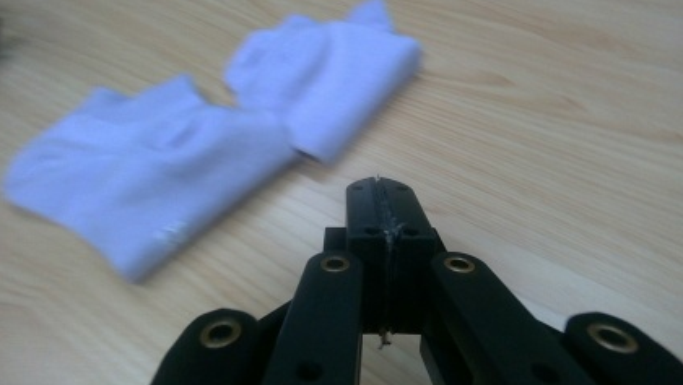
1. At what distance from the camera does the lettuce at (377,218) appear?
I can't tell, because I don't see any lettuce.
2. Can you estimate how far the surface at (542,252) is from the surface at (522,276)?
~0.6 in
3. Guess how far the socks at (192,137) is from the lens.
~6.1 in
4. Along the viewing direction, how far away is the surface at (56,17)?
~9.5 in
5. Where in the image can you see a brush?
I can't find the brush in this picture.
